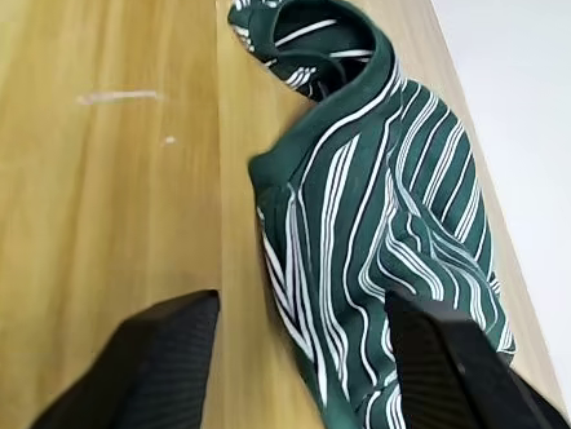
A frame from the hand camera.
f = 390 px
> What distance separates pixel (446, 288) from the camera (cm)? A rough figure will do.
23 cm.
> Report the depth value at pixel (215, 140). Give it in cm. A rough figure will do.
19 cm.
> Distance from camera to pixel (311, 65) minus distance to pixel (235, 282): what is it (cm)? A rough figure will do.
9 cm.
